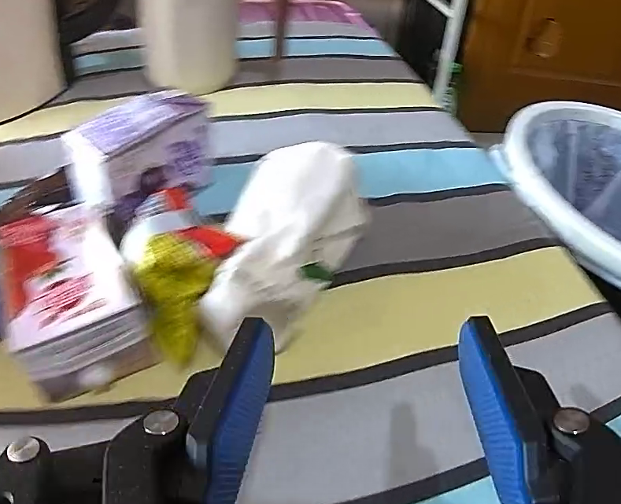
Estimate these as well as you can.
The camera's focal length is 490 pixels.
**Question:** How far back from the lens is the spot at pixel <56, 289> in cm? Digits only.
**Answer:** 16.5

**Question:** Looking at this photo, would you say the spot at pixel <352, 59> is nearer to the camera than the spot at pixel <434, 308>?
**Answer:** no

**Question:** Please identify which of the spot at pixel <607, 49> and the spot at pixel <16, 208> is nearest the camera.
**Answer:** spot at pixel <16, 208>

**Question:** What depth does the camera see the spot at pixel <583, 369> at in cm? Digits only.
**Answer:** 19.1

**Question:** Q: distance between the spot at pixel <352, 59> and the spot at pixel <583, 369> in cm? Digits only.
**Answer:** 33.8

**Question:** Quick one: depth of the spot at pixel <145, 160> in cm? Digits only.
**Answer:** 21.9

